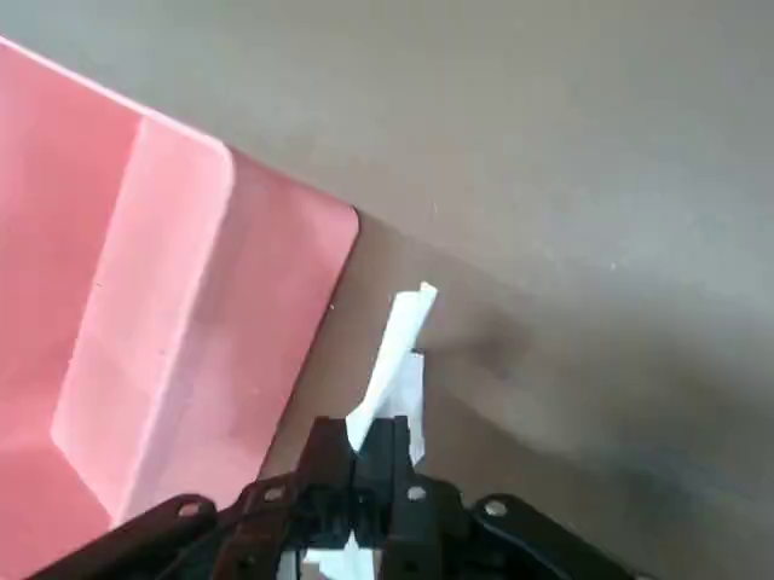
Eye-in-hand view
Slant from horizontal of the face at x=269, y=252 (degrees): 83
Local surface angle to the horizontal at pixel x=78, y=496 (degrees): 85
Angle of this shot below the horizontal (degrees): 61
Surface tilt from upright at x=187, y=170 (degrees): 90
